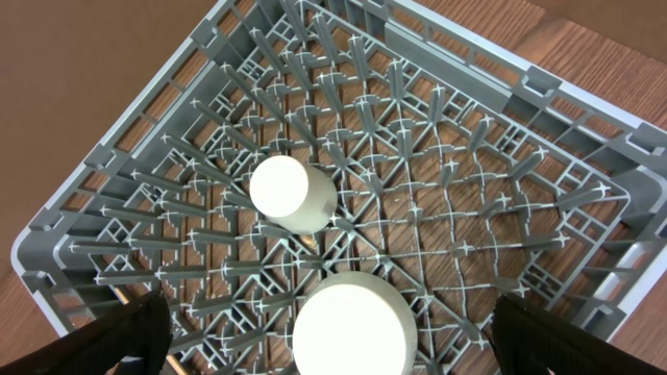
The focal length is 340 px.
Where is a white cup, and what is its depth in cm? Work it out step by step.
Position in the image: (293, 191)
Edge pixels: (276, 223), (308, 166)
Size in pixels = √((308 − 276)² + (223 − 166)²) = 65 px
Real size ≈ 6.0 cm
Distance from the camera = focal length × real size / size in pixels = 340 × 6.0 / 65 = 31.4 cm
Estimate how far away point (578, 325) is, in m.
0.274
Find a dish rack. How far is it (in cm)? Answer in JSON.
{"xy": [496, 172], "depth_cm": 36.9}
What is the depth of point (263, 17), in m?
0.446
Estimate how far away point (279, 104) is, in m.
0.441
